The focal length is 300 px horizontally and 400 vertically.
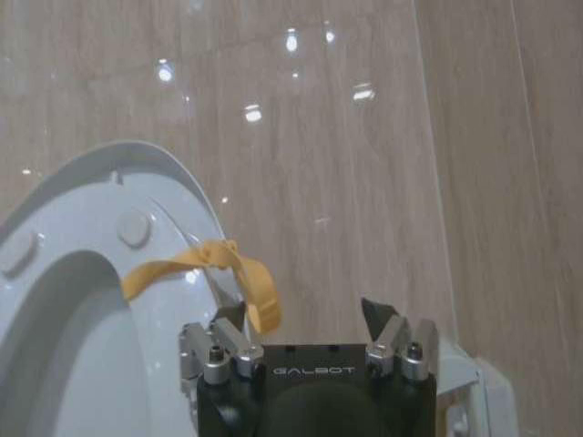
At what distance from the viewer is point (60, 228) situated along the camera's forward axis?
1.096 feet

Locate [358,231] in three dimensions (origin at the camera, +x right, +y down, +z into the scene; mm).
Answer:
(123, 13, 564)

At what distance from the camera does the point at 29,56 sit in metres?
0.665

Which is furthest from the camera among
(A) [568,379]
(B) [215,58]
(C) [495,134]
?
(B) [215,58]

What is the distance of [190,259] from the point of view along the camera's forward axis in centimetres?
28.4

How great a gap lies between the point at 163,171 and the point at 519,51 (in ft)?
1.417

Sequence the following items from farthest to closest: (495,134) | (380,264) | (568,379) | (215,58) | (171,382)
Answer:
(215,58)
(380,264)
(495,134)
(568,379)
(171,382)

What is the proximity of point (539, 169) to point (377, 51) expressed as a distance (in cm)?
35.9

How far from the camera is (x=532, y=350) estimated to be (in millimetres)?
349

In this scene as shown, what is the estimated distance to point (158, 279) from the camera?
0.935ft

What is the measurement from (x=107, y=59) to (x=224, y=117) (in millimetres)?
289

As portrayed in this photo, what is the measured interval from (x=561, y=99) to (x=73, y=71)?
2.787ft

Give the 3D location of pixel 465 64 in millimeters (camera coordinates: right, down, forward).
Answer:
(262, -181, 447)

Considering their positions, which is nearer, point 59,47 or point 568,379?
point 568,379

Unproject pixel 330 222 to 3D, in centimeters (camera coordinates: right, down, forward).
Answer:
(7.0, 0.0, 57.3)

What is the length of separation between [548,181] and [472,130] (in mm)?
158

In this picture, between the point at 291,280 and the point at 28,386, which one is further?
the point at 291,280

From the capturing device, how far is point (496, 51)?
0.376 meters

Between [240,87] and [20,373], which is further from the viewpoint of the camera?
[240,87]

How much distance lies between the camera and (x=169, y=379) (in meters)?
0.258

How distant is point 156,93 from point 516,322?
70.2cm

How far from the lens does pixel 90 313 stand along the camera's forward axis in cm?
34.1

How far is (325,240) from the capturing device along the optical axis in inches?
22.50
